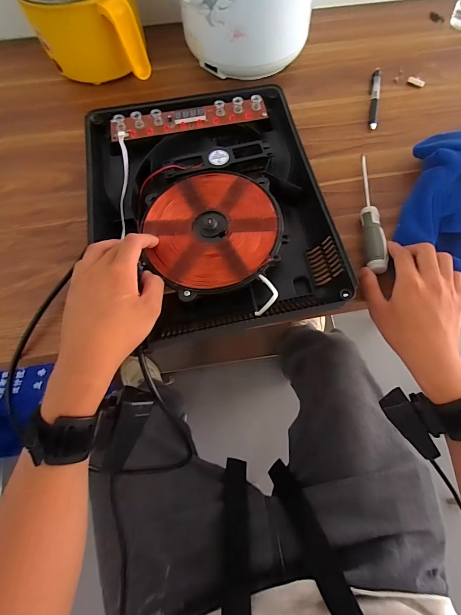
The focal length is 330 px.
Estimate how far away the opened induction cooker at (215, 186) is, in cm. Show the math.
Edge pixels: (87, 238), (323, 196)
Real size parallel to the image plane ≈ 29.4 cm
Size in the image = √((323 − 87)² + (238 − 196)²) = 240 px
Depth = focal length × real size / size in the image = 330 × 29.4 / 240 = 40.4 cm
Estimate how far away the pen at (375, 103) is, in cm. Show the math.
Edge pixels: (377, 68), (371, 130)
Real size parallel to the image plane ≈ 10.1 cm
Size in the image = √((377 − 371)² + (130 − 68)²) = 62 px
Depth = focal length × real size / size in the image = 330 × 10.1 / 62 = 53.8 cm
